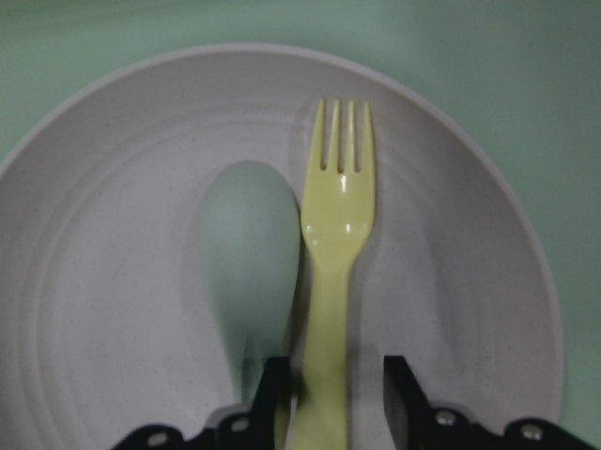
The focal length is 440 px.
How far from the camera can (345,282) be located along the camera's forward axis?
0.491ft

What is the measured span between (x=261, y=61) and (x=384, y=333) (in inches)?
4.05

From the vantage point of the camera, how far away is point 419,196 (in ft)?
0.494

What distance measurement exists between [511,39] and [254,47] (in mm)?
96

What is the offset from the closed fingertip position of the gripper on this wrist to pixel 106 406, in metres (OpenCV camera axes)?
(-0.085, 0.009, 0.002)

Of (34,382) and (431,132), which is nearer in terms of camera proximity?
(431,132)

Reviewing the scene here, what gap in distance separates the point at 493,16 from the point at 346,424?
0.512ft

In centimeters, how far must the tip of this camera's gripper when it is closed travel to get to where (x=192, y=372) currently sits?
5.3

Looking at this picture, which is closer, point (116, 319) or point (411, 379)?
point (411, 379)

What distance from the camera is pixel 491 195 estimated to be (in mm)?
134

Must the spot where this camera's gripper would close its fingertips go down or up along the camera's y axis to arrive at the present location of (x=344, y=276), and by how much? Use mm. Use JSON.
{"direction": "up", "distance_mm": 41}

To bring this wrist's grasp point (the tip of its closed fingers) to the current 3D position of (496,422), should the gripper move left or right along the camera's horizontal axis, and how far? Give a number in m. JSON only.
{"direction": "right", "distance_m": 0.055}

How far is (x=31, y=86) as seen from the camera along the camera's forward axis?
167 mm

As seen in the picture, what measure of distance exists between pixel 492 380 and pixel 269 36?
5.85 inches

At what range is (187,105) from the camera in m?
0.148

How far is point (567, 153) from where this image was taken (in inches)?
6.25

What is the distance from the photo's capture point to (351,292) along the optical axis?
0.522ft

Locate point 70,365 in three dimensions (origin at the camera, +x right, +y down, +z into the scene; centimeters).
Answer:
(-8.6, 5.2, 16.1)

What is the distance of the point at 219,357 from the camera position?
0.524 feet

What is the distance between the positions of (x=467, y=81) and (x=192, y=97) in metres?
0.099

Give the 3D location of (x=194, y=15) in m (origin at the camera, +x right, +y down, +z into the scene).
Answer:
(-0.040, -0.080, 0.164)

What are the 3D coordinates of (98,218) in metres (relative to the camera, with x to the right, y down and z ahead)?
(-0.074, -0.003, 0.158)

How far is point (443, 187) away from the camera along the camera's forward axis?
0.144 m

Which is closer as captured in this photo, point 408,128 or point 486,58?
point 408,128

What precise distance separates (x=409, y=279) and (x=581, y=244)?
0.210 ft
